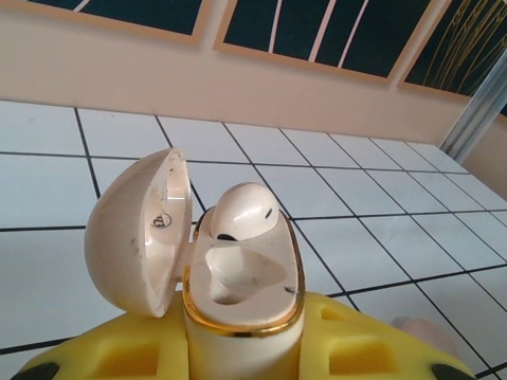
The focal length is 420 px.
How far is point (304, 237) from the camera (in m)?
0.436
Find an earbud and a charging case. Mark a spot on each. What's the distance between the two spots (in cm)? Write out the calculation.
Earbud: at (246, 212), depth ~ 9.0 cm
Charging case: at (243, 286), depth ~ 7.9 cm
Offset across the image ~ 1.3 cm
Depth offset = 9.0 - 7.9 = 1.1 cm
Straight-line distance = sqrt(offset across the image**2 + depth offset**2) = sqrt(1.3**2 + 1.1**2) = 1.7 cm
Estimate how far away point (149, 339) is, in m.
0.070
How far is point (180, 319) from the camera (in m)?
0.075
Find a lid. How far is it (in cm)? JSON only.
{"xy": [138, 233], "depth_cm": 6.7}
